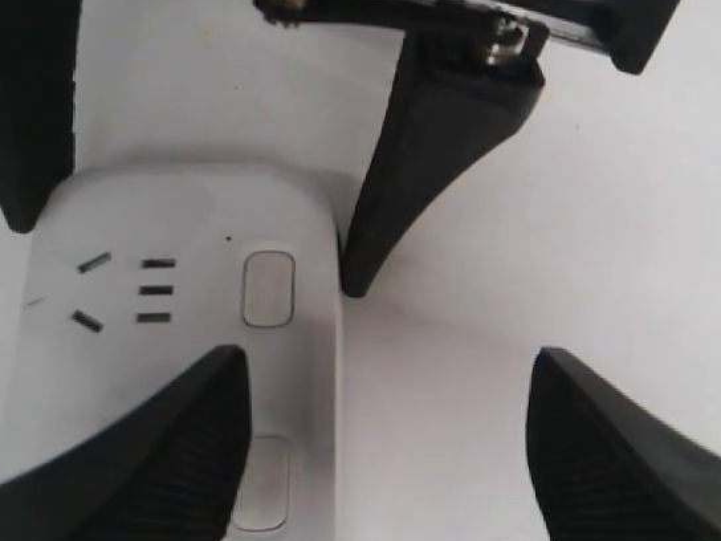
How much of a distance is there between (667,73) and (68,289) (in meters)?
0.184

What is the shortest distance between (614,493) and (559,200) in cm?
11.9

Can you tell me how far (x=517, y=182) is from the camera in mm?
190

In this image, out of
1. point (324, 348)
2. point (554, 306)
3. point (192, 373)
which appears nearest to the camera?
point (192, 373)

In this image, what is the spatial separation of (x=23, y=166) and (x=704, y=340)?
176mm

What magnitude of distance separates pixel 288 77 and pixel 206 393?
12.7 centimetres

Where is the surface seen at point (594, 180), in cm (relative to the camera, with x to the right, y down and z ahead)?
(6.9, -2.7, 19.1)

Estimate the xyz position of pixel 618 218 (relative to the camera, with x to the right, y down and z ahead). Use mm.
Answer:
(75, -15, 188)

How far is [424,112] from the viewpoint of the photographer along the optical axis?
0.122 meters

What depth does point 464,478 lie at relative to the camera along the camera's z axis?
16.6 centimetres

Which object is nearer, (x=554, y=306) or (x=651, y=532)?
(x=651, y=532)

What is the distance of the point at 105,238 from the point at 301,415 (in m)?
0.062

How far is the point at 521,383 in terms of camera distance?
0.568ft

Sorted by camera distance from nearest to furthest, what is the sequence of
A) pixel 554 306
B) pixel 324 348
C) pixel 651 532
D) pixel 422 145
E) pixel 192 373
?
pixel 651 532 → pixel 192 373 → pixel 422 145 → pixel 324 348 → pixel 554 306

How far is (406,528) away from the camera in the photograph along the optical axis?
0.162m

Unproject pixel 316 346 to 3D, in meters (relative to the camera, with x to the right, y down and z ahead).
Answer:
(-0.010, 0.017, 0.149)

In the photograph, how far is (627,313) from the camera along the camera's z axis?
0.591 feet

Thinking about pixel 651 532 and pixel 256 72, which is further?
pixel 256 72

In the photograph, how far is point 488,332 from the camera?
17.7cm

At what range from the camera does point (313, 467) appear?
0.463 feet

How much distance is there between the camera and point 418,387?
172mm

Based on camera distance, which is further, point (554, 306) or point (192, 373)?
point (554, 306)

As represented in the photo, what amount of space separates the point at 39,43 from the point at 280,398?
90mm
